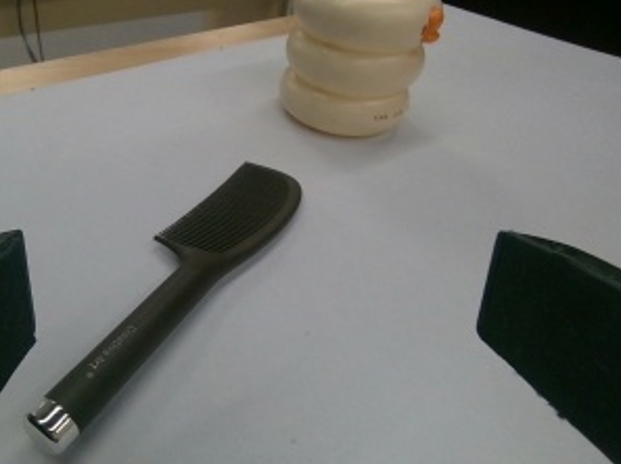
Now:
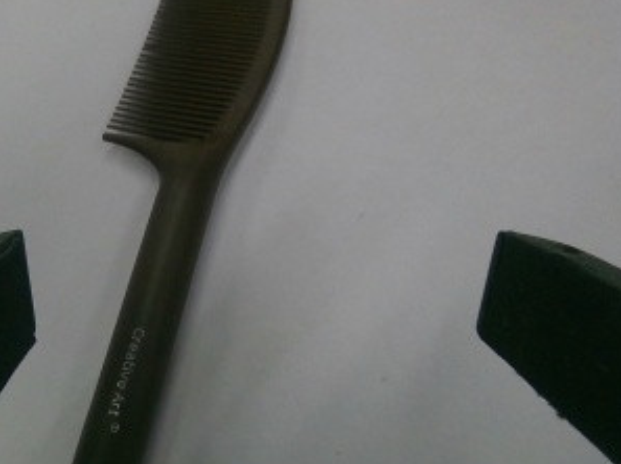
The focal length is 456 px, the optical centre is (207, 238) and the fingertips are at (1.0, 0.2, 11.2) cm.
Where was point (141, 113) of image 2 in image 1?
[182, 232]
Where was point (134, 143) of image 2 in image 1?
[171, 244]
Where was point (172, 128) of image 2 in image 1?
[198, 243]
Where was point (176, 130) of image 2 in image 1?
[200, 244]
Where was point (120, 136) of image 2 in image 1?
[164, 239]
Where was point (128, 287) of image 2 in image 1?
[134, 310]
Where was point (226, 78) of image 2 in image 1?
[243, 229]
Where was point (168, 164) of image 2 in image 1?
[188, 257]
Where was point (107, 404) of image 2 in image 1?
[90, 360]
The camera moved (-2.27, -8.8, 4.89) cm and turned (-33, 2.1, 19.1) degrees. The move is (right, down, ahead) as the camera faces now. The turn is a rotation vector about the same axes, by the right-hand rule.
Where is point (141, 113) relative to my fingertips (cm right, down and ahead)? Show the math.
Match in image 1: (182, 232)
Lens distortion: small
With the camera's turn undone = (182, 232) rotated by (33, -2.1, -19.1) degrees = (108, -46)
Disparity in y = -46 - 113 = -159 px
Pixels from centre = -46 - 238 = -284 px
Depth = (focal length · move down - pixels from centre · move ahead) / disparity = (456 · (-8.8) - (-284) · 4.89) / (-159) = (-4012.8 - (-1388.76)) / (-159) = -2624.04 / (-159) = 16.5 cm
Right of the camera = (x - centre x) · depth / focal length = (141 - 207) · 16.5 / 456 = -2.4 cm
Down from the camera = (y - centre y) · depth / focal length = (113 - 238) · 16.5 / 456 = -4.5 cm
From the fingertips = (right, down, depth) - fingertips = (-2.4, -4.5, 16.5) - (1.0, 0.2, 11.2) = (-3.4, -4.7, 5.3) cm
Would the fingertips close on that exact spot? no
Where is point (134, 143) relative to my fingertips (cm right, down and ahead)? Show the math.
Match in image 1: (171, 244)
Lens distortion: small
With the camera's turn undone = (171, 244) rotated by (33, -2.1, -19.1) degrees = (101, -26)
Disparity in y = -26 - 143 = -169 px
Pixels from centre = -26 - 238 = -264 px
Depth = (focal length · move down - pixels from centre · move ahead) / disparity = (456 · (-8.8) - (-264) · 4.89) / (-169) = (-4012.8 - (-1290.96)) / (-169) = -2721.84 / (-169) = 16.1 cm
Right of the camera = (x - centre x) · depth / focal length = (134 - 207) · 16.1 / 456 = -2.6 cm
Down from the camera = (y - centre y) · depth / focal length = (143 - 238) · 16.1 / 456 = -3.4 cm
From the fingertips = (right, down, depth) - fingertips = (-2.6, -3.4, 16.1) - (1.0, 0.2, 11.2) = (-3.6, -3.6, 4.9) cm
Would the fingertips close on that exact spot? no
